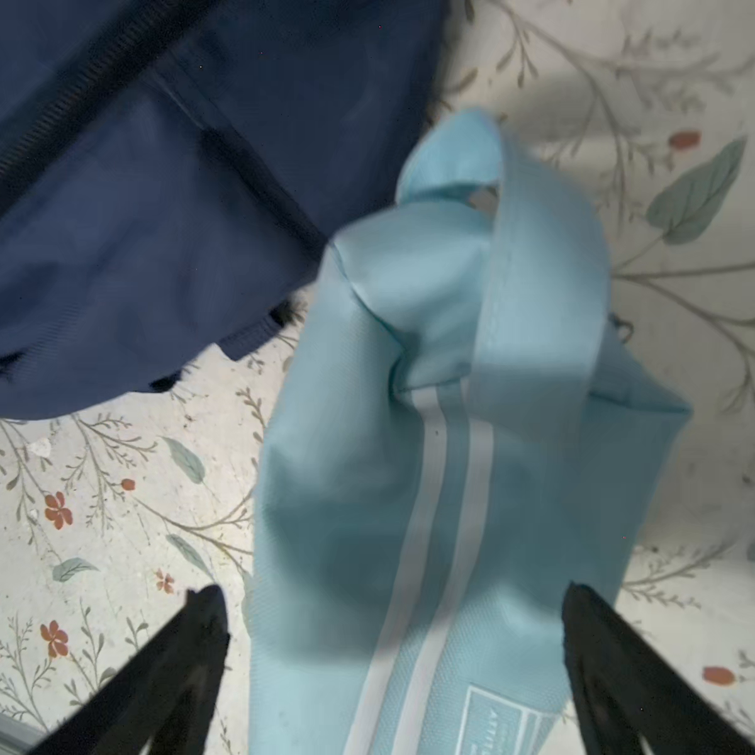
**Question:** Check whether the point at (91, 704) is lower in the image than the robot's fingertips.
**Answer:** yes

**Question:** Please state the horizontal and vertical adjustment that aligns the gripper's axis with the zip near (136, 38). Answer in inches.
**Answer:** 2.6 inches left / 4.3 inches up

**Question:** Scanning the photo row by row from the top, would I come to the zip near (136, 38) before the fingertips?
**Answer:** yes

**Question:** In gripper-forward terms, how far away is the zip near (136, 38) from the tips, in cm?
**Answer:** 7.4 centimeters

